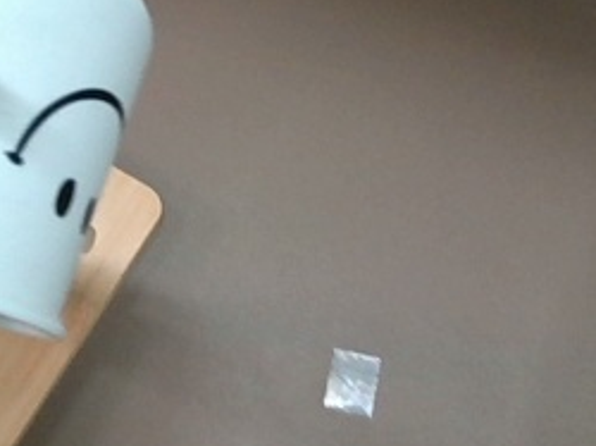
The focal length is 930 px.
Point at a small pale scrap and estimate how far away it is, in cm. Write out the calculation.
Location: (356, 370)
Edge pixels: (347, 414), (358, 353)
Apparent size = sqrt((358 - 347)^2 + (414 - 353)^2) = 62 px
Physical size ≈ 3.0 cm
Depth = focal length * physical size / apparent size = 930 * 3.0 / 62 = 45.0 cm
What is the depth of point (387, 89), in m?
0.516
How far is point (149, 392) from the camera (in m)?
0.448
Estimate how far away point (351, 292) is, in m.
0.474
